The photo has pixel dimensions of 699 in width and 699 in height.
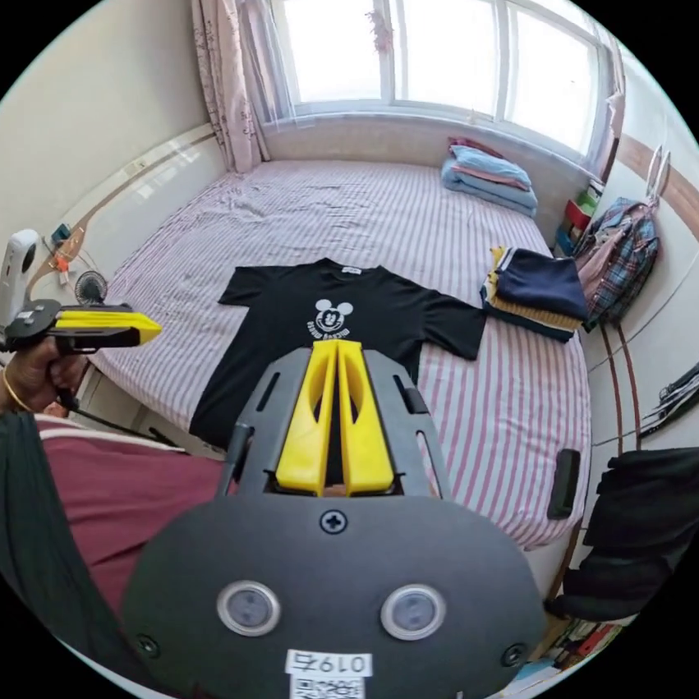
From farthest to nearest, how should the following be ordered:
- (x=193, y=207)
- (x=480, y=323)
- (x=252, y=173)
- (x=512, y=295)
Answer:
(x=252, y=173) → (x=193, y=207) → (x=480, y=323) → (x=512, y=295)

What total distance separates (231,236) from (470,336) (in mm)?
1146

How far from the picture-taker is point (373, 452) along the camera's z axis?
0.224ft

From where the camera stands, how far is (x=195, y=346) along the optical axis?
2.264 ft

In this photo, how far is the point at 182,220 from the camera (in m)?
1.134

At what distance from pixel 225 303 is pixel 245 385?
35.9cm

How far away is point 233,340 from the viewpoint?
68.3 centimetres

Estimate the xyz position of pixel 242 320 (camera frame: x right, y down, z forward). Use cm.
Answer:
(-36.4, -9.8, 73.0)

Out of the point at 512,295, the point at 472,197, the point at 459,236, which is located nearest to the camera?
the point at 512,295

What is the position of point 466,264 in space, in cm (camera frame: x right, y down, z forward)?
(45.9, -32.3, 79.8)

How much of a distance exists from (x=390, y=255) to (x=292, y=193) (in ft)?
2.716

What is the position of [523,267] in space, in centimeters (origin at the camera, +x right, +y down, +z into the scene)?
(58.0, -26.4, 61.2)

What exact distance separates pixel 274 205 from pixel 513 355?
1.335 m

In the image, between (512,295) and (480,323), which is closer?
(512,295)

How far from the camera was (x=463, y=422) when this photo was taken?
0.525m

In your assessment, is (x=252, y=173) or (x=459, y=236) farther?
(x=252, y=173)

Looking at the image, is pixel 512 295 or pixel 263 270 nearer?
pixel 512 295

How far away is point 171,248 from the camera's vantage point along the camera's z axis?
100.2 centimetres

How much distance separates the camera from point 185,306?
779mm

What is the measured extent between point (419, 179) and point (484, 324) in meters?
1.131

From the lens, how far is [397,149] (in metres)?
1.322

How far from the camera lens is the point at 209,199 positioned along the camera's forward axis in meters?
1.239

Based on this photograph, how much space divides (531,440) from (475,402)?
19.7cm
